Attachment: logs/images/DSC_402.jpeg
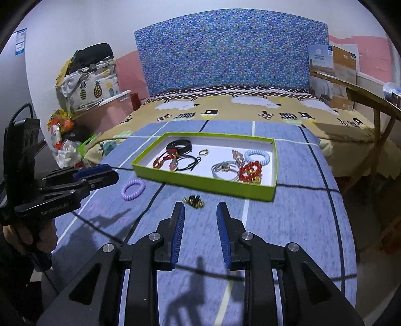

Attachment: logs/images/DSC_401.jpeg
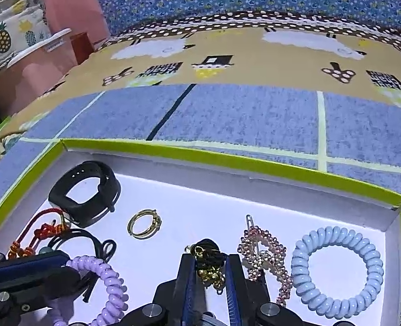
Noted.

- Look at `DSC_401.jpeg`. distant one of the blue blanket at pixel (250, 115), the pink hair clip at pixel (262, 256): The blue blanket
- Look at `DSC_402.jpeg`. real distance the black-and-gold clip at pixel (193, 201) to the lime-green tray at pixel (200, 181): 35 mm
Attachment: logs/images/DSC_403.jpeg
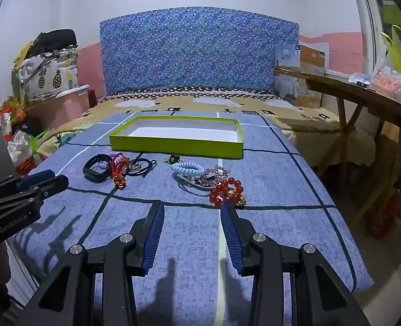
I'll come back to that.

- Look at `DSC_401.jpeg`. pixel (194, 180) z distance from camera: 168 mm
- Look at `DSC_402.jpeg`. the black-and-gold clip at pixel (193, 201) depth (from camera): 237 mm
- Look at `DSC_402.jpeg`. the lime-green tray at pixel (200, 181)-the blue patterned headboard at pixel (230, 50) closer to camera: The lime-green tray
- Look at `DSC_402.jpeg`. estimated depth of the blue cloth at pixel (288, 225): 182 mm
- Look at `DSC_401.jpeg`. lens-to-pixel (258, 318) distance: 68 mm
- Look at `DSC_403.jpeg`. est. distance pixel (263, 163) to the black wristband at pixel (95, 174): 298 mm
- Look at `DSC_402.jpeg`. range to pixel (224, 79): 1281 mm
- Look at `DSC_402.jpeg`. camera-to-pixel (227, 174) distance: 287 mm
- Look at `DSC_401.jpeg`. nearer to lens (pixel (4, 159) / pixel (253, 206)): Pixel (253, 206)
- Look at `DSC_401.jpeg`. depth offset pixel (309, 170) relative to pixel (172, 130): -112 mm
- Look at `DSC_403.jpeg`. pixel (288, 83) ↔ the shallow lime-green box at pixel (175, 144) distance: 1347 mm
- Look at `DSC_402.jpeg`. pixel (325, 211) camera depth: 179 mm
